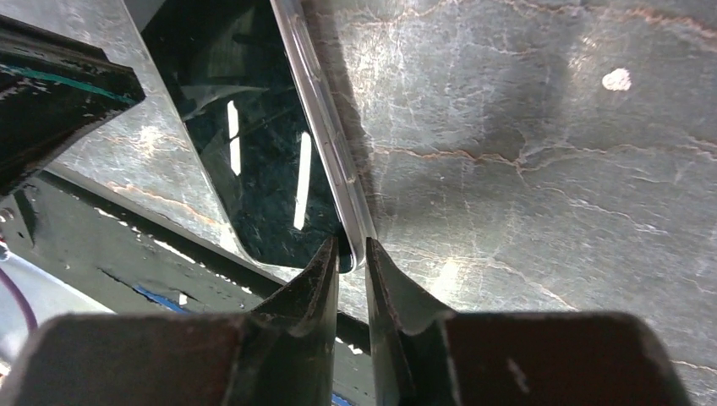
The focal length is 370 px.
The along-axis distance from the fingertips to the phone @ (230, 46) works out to 5.0cm.
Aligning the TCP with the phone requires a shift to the left.
